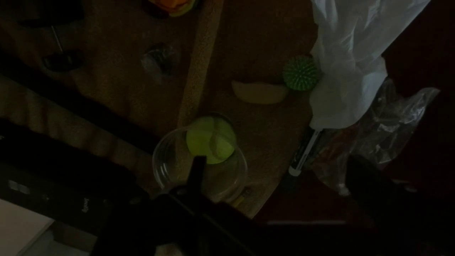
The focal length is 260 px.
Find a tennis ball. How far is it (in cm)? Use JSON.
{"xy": [210, 135], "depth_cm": 29.6}
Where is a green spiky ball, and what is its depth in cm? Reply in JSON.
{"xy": [300, 72], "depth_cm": 27.7}
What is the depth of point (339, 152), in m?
0.32
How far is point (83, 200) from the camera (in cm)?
35.0
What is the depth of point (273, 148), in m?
0.35
